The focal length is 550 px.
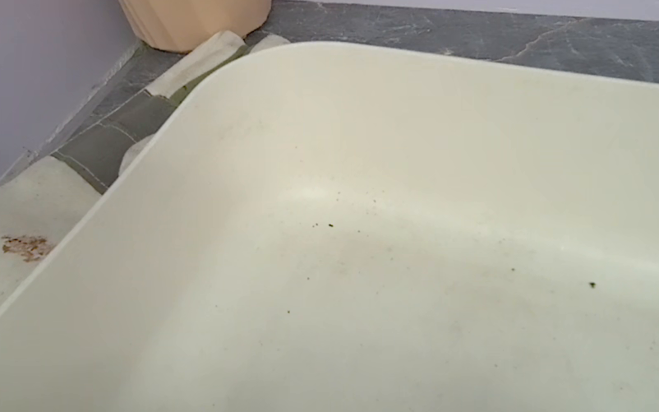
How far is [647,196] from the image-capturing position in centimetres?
22.6

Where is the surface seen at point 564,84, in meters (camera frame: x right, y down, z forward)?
(0.085, -0.042, 0.210)

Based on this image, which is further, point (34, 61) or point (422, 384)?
point (34, 61)

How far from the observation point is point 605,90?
0.207m

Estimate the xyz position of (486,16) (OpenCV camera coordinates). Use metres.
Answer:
(0.113, -0.131, 0.413)

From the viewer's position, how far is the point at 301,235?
10.23 inches

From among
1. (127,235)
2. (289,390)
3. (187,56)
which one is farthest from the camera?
(187,56)

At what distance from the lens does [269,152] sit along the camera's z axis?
0.255 meters

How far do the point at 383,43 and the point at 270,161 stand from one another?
0.172 m

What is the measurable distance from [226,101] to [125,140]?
113 mm

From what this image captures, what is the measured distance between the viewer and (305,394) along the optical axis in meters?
0.207

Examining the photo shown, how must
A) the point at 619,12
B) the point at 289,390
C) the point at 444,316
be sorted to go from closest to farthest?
the point at 289,390 < the point at 444,316 < the point at 619,12

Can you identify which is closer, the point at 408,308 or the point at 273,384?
the point at 273,384

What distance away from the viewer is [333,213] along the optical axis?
0.268 meters

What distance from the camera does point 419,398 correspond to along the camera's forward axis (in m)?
0.206

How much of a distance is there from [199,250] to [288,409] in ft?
0.242

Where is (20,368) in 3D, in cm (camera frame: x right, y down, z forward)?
(-8.8, 4.3, 15.1)

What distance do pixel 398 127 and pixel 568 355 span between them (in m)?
0.106

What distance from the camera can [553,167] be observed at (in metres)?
0.231

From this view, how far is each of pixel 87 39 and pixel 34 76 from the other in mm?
58

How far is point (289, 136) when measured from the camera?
0.833 feet

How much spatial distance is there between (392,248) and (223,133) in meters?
0.090
